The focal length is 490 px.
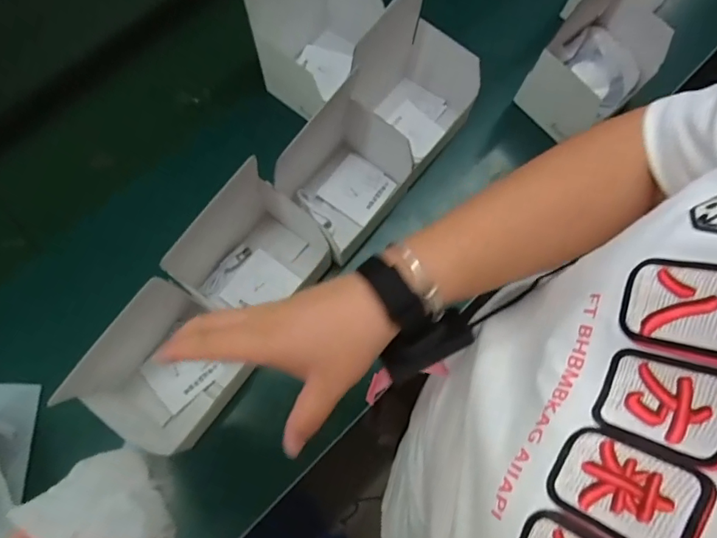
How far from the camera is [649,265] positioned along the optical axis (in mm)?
227

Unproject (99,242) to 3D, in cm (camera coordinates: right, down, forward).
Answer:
(-37.9, -3.9, 71.0)

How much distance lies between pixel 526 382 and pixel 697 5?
0.994 m

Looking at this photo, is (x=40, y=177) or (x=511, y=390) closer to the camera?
(x=511, y=390)

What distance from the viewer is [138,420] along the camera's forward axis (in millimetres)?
582

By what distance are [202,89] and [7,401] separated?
0.482 meters

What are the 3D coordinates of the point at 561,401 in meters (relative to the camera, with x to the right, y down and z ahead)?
(0.099, 0.065, 0.237)

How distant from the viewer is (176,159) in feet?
2.386

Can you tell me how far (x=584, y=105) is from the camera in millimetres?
646

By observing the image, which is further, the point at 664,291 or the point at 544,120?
the point at 544,120

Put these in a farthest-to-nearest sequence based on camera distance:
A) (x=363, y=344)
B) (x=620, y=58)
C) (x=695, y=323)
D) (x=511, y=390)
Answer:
(x=620, y=58), (x=363, y=344), (x=511, y=390), (x=695, y=323)

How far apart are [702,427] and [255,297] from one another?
0.514m

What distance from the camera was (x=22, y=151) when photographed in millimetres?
663

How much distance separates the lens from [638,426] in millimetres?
211

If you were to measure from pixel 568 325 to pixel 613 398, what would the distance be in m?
0.045

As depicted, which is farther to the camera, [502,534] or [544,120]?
[544,120]

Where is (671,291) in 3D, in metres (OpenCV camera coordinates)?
(0.138, 0.010, 0.214)

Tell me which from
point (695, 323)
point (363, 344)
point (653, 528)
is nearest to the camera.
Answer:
point (653, 528)

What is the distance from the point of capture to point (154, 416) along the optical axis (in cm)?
59.2

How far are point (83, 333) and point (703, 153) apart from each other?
0.752 meters

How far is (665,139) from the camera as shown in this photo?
30.5 centimetres

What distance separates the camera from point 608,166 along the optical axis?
328 millimetres

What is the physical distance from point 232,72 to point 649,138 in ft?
1.868
